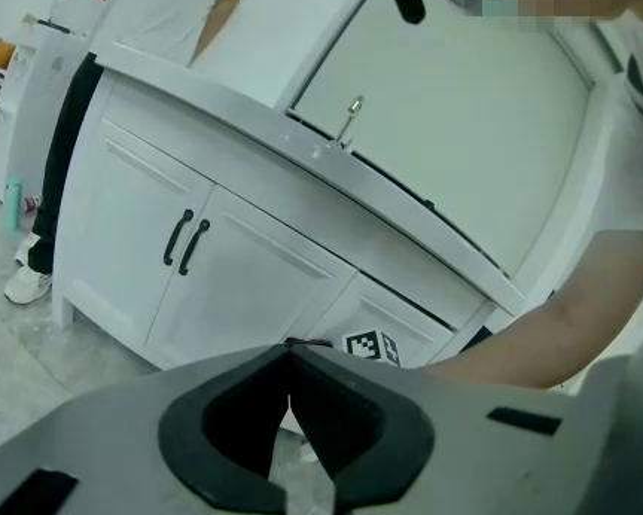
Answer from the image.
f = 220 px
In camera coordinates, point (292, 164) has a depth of 0.332 meters.
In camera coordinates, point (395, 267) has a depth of 0.410 meters.
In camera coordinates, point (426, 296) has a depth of 0.440 meters.
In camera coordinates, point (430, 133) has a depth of 0.911 meters.
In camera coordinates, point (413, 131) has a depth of 0.904 meters.
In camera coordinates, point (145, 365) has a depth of 0.501 meters.
